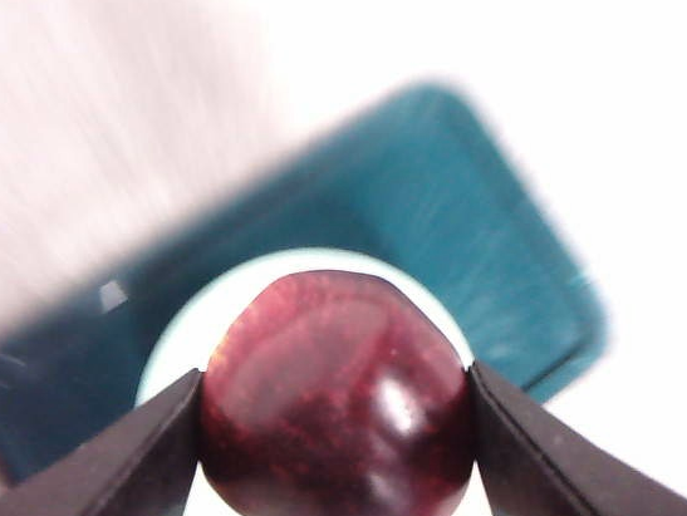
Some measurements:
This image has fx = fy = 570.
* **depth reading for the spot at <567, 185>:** 0.288 meters
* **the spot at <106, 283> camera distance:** 0.255 meters
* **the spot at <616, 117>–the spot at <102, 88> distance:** 0.255 meters
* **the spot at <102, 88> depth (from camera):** 0.264 meters
